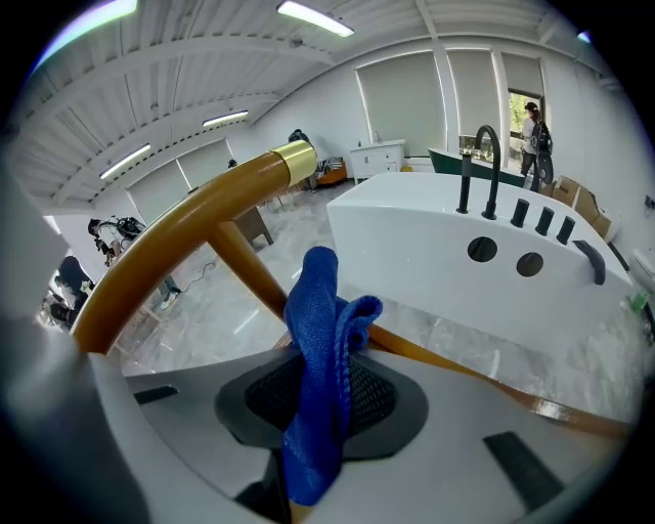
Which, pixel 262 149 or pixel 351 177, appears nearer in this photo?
pixel 351 177

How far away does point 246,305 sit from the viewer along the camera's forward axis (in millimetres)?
1203

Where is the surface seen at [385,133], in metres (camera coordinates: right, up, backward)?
(1.246, 2.779, -2.395)

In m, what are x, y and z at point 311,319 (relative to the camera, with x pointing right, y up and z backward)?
(-0.008, -0.031, -0.097)

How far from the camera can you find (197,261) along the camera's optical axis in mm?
2351

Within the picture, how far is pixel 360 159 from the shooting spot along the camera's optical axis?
8.613 feet

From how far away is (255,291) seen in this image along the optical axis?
0.106 meters

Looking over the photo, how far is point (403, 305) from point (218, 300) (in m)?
1.595

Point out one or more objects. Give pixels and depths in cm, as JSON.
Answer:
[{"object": "brass-coloured rail", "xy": [185, 238], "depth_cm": 6.2}, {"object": "slanted strut", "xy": [247, 271], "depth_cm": 9.5}, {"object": "cloth", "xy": [319, 339], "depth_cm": 9.2}]

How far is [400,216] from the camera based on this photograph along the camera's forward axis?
0.535 meters

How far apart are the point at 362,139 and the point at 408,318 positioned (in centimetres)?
356.1

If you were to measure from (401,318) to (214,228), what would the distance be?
90.5 centimetres

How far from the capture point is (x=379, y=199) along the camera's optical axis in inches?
24.54

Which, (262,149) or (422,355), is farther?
(262,149)

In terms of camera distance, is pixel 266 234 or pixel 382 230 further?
pixel 266 234

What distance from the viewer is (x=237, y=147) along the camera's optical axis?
412.7 cm

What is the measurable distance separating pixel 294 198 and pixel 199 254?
2428 mm

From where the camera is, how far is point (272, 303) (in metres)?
0.117
